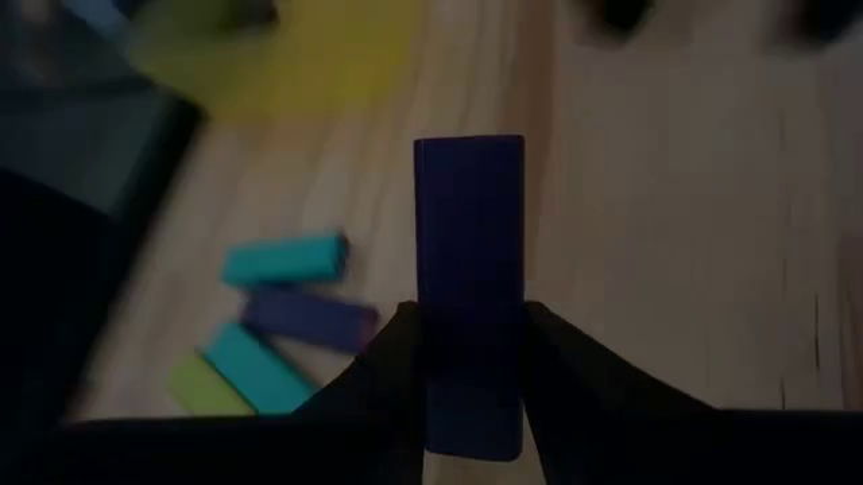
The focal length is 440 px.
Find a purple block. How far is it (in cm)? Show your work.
Position in the image: (468, 256)
Edge pixels: (469, 136), (469, 457)
Span in the image = 457 - 136 = 321 px
Physical span ≈ 7.4 cm
Distance = focal length × physical span / span in the image = 440 × 7.4 / 321 = 10.1 cm
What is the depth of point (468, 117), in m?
0.247
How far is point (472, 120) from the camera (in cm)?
24.5
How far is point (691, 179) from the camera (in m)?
0.187
